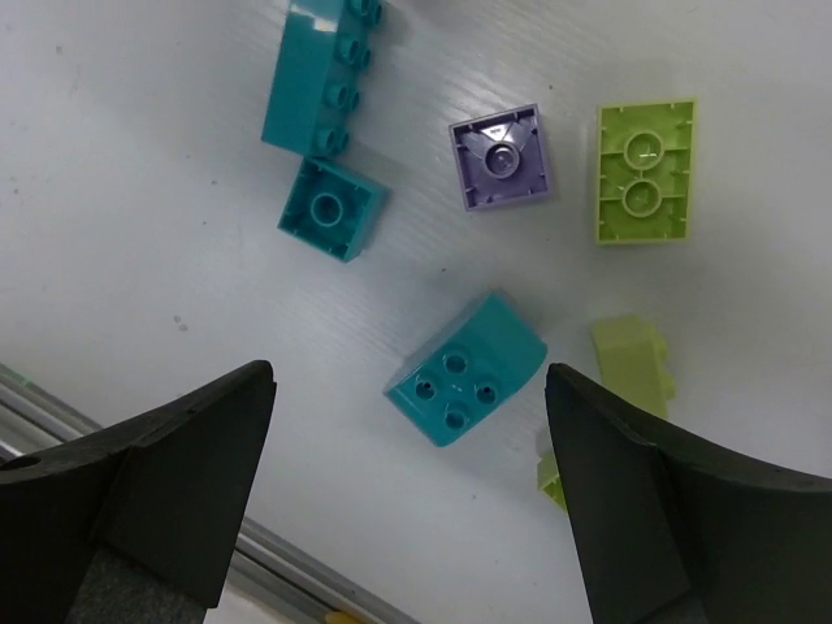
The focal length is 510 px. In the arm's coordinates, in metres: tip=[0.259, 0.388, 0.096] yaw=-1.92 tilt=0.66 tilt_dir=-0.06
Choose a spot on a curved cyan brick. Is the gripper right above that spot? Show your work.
Curved cyan brick: pixel (467, 371)
Where the gripper would land: (444, 322)
Gap right in the image ≈ 0.012 m
Gap up in the image ≈ -0.013 m
Image right, in the arm's axes = (cos(yaw), sin(yaw)) = (cos(-1.92), sin(-1.92)) = (-0.342, -0.940)
Image up, in the arm's axes = (-sin(yaw), cos(yaw)) = (0.940, -0.342)
Move = gap right × image right + gap up × image up = 0.012 × (-0.342, -0.940) + (-0.013) × (0.940, -0.342) = (-0.016, -0.007) m
New position = tip + move = (0.259, 0.388) + (-0.016, -0.007) = (0.243, 0.381) m
Distance to move = √((-0.016)² + (-0.007)²) = 0.017 m
Lined up (within 0.02 m)? 0.017 < 0.02, so yes
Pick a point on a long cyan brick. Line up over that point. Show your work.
Long cyan brick: pixel (315, 72)
Where the gripper would land: (444, 322)
Gap right in the image ≈ -0.044 m
Gap up in the image ≈ 0.091 m
Image right, in the arm's axes = (cos(yaw), sin(yaw)) = (cos(-1.92), sin(-1.92)) = (-0.342, -0.940)
Image up, in the arm's axes = (-sin(yaw), cos(yaw)) = (0.940, -0.342)
Move = gap right × image right + gap up × image up = -0.044 × (-0.342, -0.940) + 0.091 × (0.940, -0.342) = (0.101, 0.010) m
New position = tip + move = (0.259, 0.388) + (0.101, 0.010) = (0.360, 0.398) m
Distance to move = √(0.101² + 0.010²) = 0.101 m
Lined up before the move (within 0.02 m)? 0.101 ≥ 0.02, so no
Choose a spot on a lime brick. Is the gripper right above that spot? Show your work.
Lime brick: pixel (646, 170)
Where the gripper would land: (444, 322)
Gap right in the image ≈ 0.070 m
Gap up in the image ≈ 0.057 m
Image right, in the arm's axes = (cos(yaw), sin(yaw)) = (cos(-1.92), sin(-1.92)) = (-0.342, -0.940)
Image up, in the arm's axes = (-sin(yaw), cos(yaw)) = (0.940, -0.342)
Move = gap right × image right + gap up × image up = 0.070 × (-0.342, -0.940) + 0.057 × (0.940, -0.342) = (0.030, -0.085) m
New position = tip + move = (0.259, 0.388) + (0.030, -0.085) = (0.289, 0.303) m
Distance to move = √(0.030² + (-0.085)²) = 0.090 m
Lined up (within 0.02 m)? 0.090 ≥ 0.02, so no
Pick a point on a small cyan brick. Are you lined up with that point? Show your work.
Small cyan brick: pixel (334, 209)
Where the gripper would land: (444, 322)
Gap right in the image ≈ -0.045 m
Gap up in the image ≈ 0.043 m
Image right, in the arm's axes = (cos(yaw), sin(yaw)) = (cos(-1.92), sin(-1.92)) = (-0.342, -0.940)
Image up, in the arm's axes = (-sin(yaw), cos(yaw)) = (0.940, -0.342)
Move = gap right × image right + gap up × image up = -0.045 × (-0.342, -0.940) + 0.043 × (0.940, -0.342) = (0.056, 0.028) m
New position = tip + move = (0.259, 0.388) + (0.056, 0.028) = (0.315, 0.416) m
Distance to move = √(0.056² + 0.028²) = 0.063 m
Lined up (within 0.02 m)? 0.063 ≥ 0.02, so no
